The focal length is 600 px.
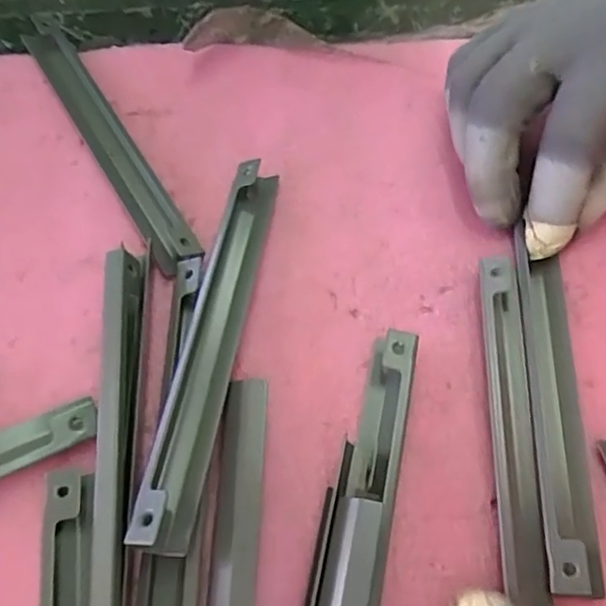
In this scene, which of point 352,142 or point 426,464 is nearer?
point 426,464

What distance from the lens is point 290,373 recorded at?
0.692ft

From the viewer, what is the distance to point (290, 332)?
0.717 feet

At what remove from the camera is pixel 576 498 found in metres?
0.195

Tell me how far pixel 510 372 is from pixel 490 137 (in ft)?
0.276

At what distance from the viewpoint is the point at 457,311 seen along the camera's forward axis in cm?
22.4

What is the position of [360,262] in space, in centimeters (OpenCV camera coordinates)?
(2.2, -1.6, 23.3)

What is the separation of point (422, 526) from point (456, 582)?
18 mm

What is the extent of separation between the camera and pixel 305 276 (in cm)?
23.0

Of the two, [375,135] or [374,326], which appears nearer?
[374,326]

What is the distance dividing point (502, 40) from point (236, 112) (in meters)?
0.112

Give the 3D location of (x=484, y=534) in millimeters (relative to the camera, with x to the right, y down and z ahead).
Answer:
(57, 72, 188)

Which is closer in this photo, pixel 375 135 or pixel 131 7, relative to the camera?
pixel 375 135

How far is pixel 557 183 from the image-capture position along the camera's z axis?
0.211 m

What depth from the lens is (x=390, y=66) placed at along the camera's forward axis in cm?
28.1

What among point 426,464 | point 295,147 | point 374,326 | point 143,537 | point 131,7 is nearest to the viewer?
point 143,537

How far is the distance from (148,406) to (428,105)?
17.9cm

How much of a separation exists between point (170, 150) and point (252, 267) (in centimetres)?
6.8

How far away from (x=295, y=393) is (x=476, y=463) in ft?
0.210

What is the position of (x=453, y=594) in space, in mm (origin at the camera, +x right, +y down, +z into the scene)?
(45, 87, 179)

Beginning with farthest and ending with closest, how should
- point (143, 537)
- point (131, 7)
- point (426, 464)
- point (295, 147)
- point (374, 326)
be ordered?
point (131, 7) → point (295, 147) → point (374, 326) → point (426, 464) → point (143, 537)

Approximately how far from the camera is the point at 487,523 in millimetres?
190

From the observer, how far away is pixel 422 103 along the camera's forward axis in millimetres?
274
